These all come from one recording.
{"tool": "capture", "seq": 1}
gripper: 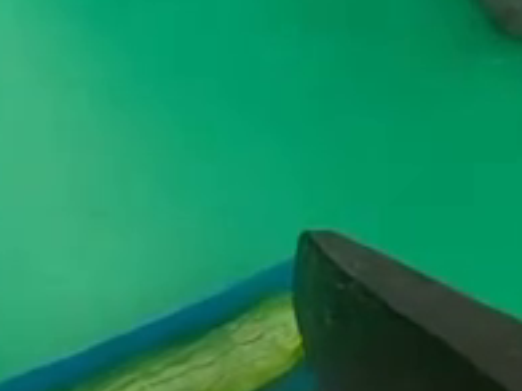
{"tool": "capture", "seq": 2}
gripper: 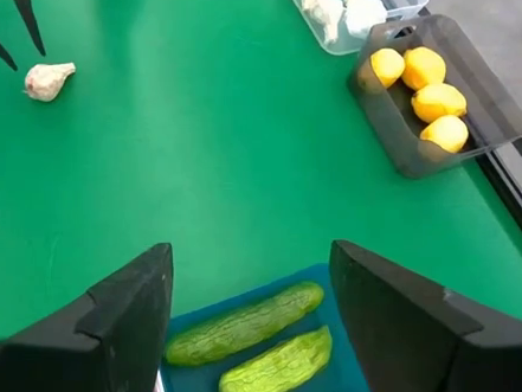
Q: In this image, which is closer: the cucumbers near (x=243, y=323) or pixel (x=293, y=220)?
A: Between the cucumbers near (x=243, y=323) and pixel (x=293, y=220), the lens is nearest to the cucumbers near (x=243, y=323).
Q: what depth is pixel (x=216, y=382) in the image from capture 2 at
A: The depth of pixel (x=216, y=382) in the image from capture 2 is 14.6 inches.
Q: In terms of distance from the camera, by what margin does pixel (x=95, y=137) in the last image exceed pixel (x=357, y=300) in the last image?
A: How much farther pixel (x=95, y=137) in the last image is than pixel (x=357, y=300) in the last image from the camera: 14.1 inches.
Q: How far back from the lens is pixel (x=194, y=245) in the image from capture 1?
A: Pixel (x=194, y=245) in the image from capture 1 is at a depth of 17.5 inches.
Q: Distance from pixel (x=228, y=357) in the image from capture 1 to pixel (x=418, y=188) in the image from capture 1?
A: The straight-line distance between pixel (x=418, y=188) in the image from capture 1 and pixel (x=228, y=357) in the image from capture 1 is 6.2 inches.
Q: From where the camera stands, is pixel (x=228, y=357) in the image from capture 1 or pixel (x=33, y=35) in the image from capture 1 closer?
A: Of pixel (x=33, y=35) in the image from capture 1 and pixel (x=228, y=357) in the image from capture 1, the one nearer the lens is pixel (x=228, y=357) in the image from capture 1.
